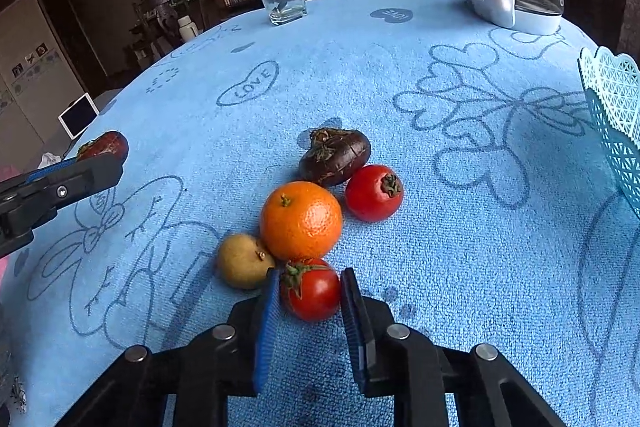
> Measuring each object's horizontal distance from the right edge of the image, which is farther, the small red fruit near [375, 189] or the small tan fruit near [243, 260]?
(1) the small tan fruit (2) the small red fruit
1
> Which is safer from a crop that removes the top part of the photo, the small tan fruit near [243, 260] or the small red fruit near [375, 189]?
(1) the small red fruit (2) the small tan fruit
2
